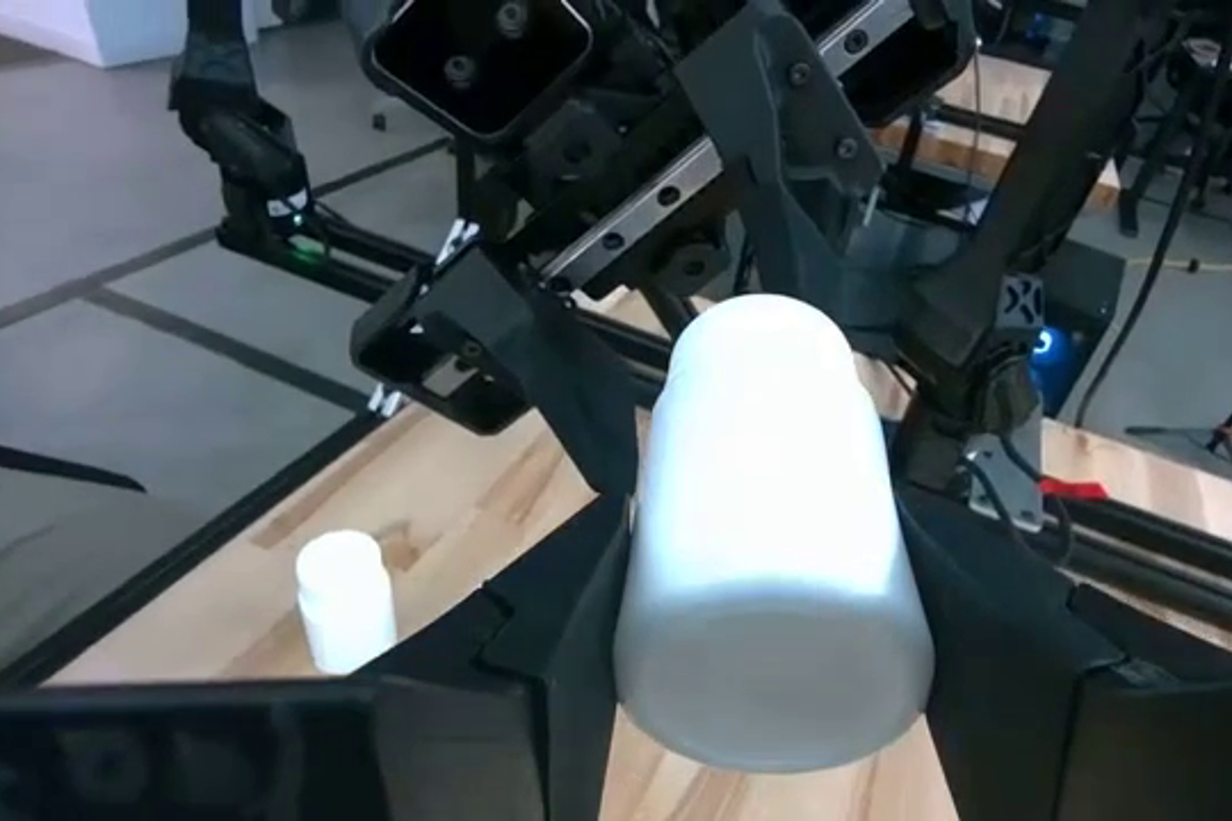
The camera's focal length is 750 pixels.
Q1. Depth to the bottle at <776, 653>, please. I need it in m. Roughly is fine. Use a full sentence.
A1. Relative to the camera, the bottle at <776, 653> sits at a depth of 0.08 m.

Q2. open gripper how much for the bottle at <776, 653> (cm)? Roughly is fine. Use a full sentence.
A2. From the image, the width of the bottle at <776, 653> is estimated at 3 cm.

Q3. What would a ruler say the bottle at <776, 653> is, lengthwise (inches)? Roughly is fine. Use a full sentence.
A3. The longest side of the bottle at <776, 653> is approximately 3 in.

